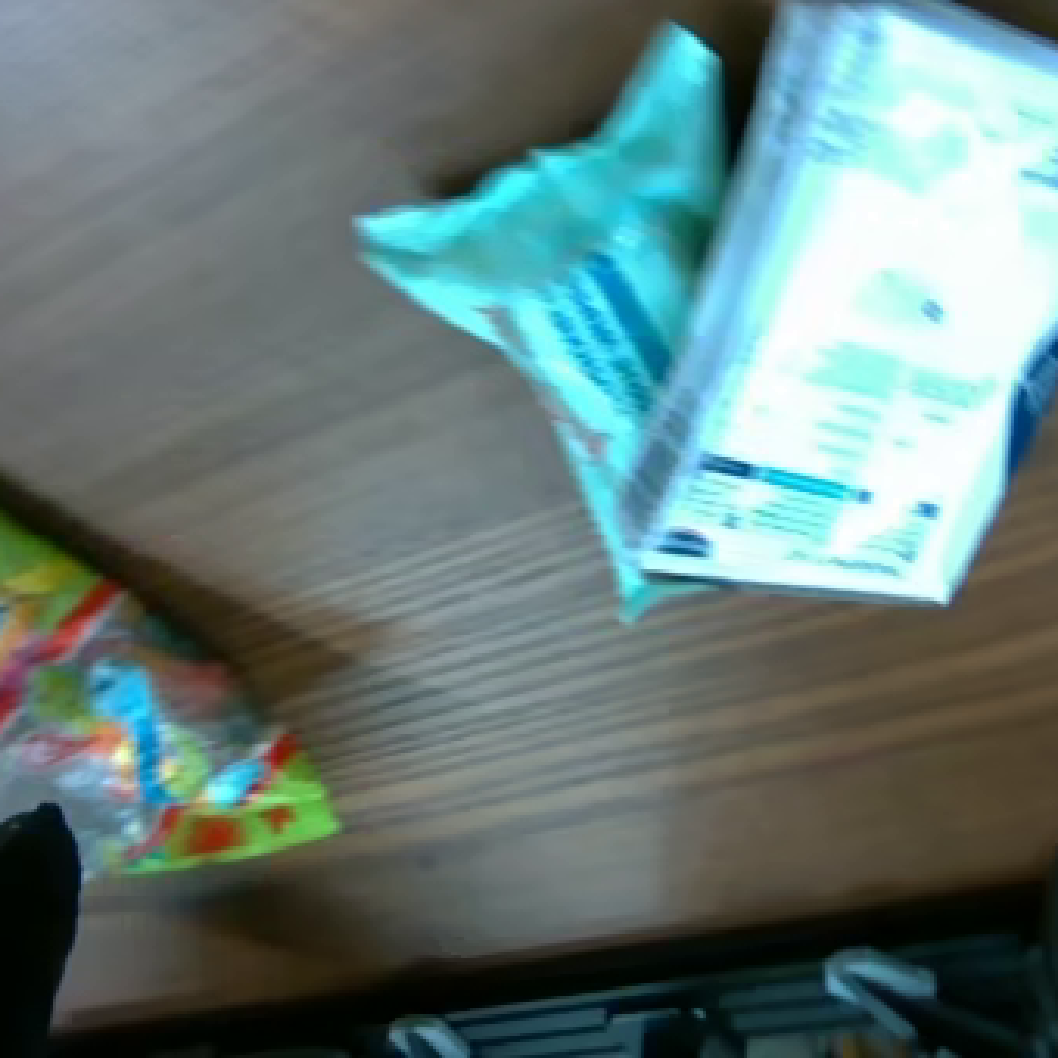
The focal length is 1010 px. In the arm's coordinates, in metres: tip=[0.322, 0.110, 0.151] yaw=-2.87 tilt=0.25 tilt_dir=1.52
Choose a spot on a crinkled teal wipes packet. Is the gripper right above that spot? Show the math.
Crinkled teal wipes packet: pixel (552, 262)
Where the gripper would land: (618, 262)
Error right in the picture ≈ -0.013 m
Error up in the picture ≈ -0.002 m
Picture right, in the arm's axes = (cos(yaw), sin(yaw)) = (cos(-2.87), sin(-2.87)) = (-0.963, -0.268)
Picture up, in the arm's axes = (-sin(yaw), cos(yaw)) = (0.268, -0.963)
Move = error right × picture right + error up × picture up = -0.013 × (-0.963, -0.268) + (-0.002) × (0.268, -0.963) = (0.012, 0.005) m
Target = tip + move = (0.322, 0.110) + (0.012, 0.005) = (0.334, 0.115) m
Distance to move = √(0.012² + 0.005²) = 0.013 m
Lined up (within 0.02 m)? 0.013 < 0.02, so yes
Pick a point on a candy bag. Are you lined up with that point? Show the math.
Candy bag: pixel (32, 698)
Where the gripper would land: (618, 262)
Error right in the picture ≈ -0.168 m
Error up in the picture ≈ -0.145 m
Picture right, in the arm's axes = (cos(yaw), sin(yaw)) = (cos(-2.87), sin(-2.87)) = (-0.963, -0.268)
Picture up, in the arm's axes = (-sin(yaw), cos(yaw)) = (0.268, -0.963)
Move = error right × picture right + error up × picture up = -0.168 × (-0.963, -0.268) + (-0.145) × (0.268, -0.963) = (0.123, 0.185) m
Target = tip + move = (0.322, 0.110) + (0.123, 0.185) = (0.445, 0.295) m
Distance to move = √(0.123² + 0.185²) = 0.222 m
Lined up (within 0.02 m)? 0.222 ≥ 0.02, so no
